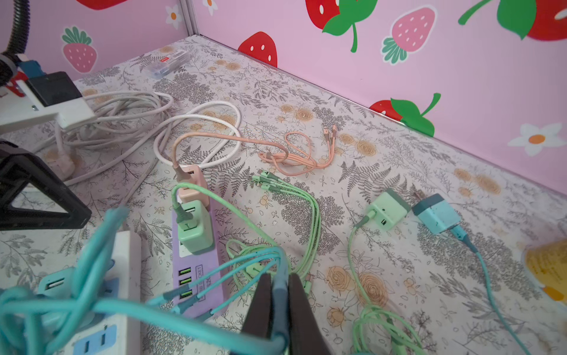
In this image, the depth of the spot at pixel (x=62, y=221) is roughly 20.4cm.
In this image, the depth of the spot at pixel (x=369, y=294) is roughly 24.3cm.
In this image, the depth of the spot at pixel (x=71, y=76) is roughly 51.1cm.
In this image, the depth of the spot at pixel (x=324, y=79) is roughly 52.9cm.
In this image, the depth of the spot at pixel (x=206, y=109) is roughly 43.6cm.
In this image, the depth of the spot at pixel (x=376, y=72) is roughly 44.7cm.
